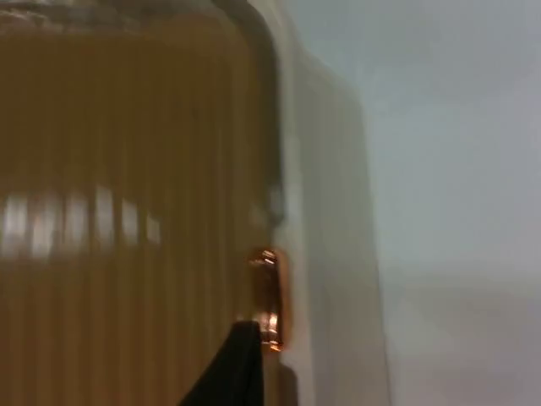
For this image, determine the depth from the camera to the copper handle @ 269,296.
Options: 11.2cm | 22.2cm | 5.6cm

22.2cm

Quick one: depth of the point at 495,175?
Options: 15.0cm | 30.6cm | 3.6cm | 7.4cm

30.6cm

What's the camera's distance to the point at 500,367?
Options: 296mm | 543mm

296mm

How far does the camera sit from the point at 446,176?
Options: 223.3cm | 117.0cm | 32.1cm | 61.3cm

32.1cm

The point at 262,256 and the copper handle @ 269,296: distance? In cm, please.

1.8cm

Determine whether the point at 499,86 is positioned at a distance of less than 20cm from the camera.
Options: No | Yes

No

